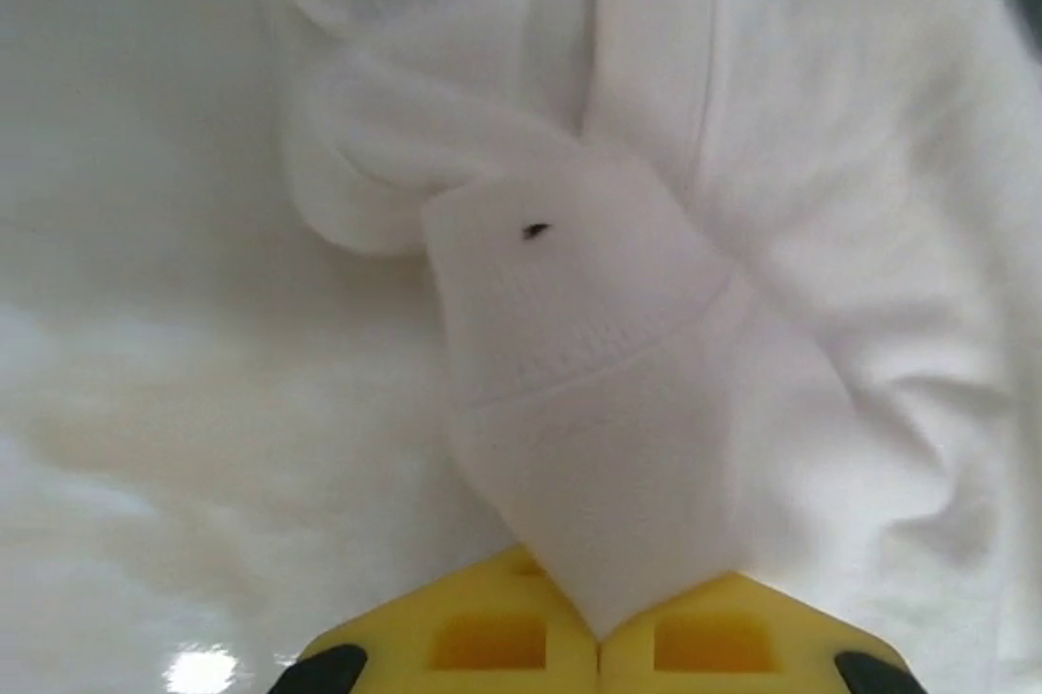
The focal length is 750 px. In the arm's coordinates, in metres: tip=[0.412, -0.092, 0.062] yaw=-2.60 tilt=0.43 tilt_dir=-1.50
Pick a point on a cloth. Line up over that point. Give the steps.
Cloth: at (812, 63)
Going straight down, the gripper lands at: (550, 464)
Error right in the picture ≈ 0.048 m
Error up in the picture ≈ 0.075 m
Picture right, in the arm's axes = (cos(yaw), sin(yaw)) = (cos(-2.60), sin(-2.60)) = (-0.857, -0.516)
Picture up, in the arm's axes = (-sin(yaw), cos(yaw)) = (0.516, -0.857)
Move = error right × picture right + error up × picture up = 0.048 × (-0.857, -0.516) + 0.075 × (0.516, -0.857) = (-0.002, -0.089) m
New position = tip + move = (0.412, -0.092) + (-0.002, -0.089) = (0.410, -0.181) m
Distance to move = √((-0.002)² + (-0.089)²) = 0.089 m
Lined up before moving (within 0.02 m)? 0.089 ≥ 0.02, so no
